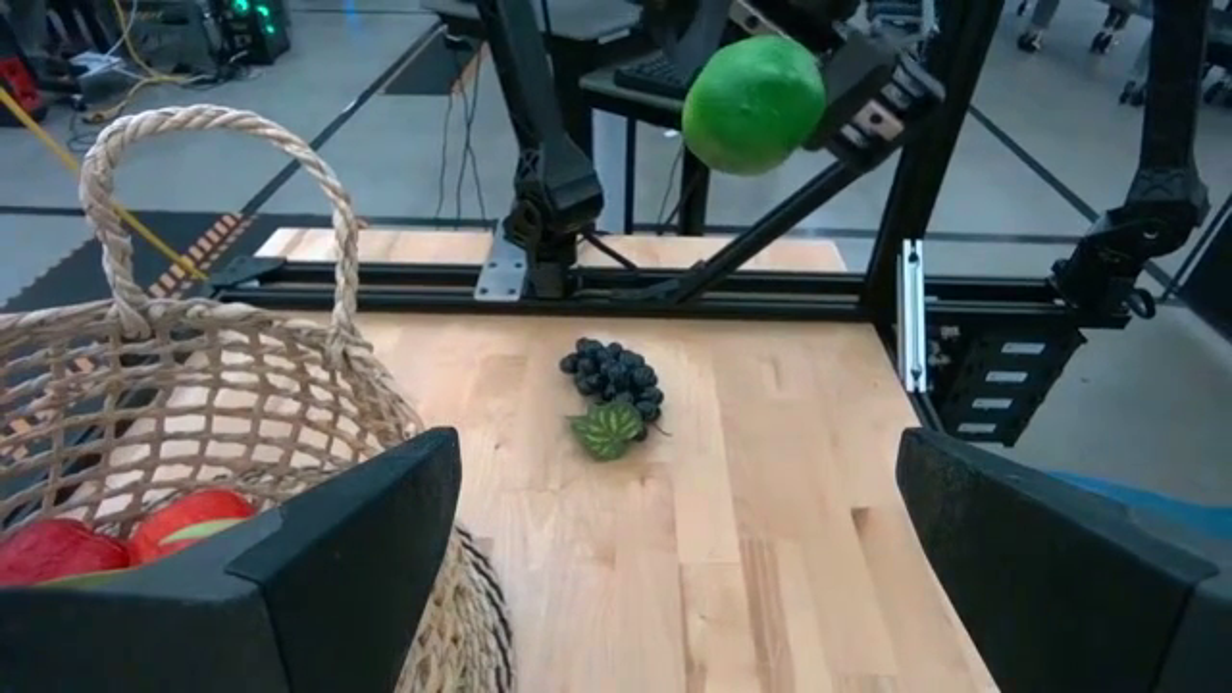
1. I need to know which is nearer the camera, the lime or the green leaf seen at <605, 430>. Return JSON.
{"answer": "lime"}
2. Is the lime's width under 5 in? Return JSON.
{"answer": true}
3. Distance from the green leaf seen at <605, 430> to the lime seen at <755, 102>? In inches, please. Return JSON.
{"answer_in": 13.2}
